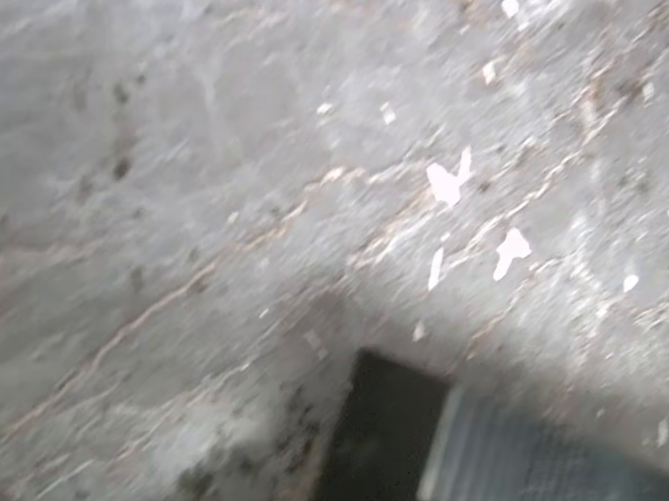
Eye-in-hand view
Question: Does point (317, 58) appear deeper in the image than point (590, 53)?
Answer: nope

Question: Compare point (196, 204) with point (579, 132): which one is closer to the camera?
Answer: Point (196, 204) is closest.

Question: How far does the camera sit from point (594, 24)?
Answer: Estimated at 154 millimetres.

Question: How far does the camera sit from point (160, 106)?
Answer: 100 millimetres.

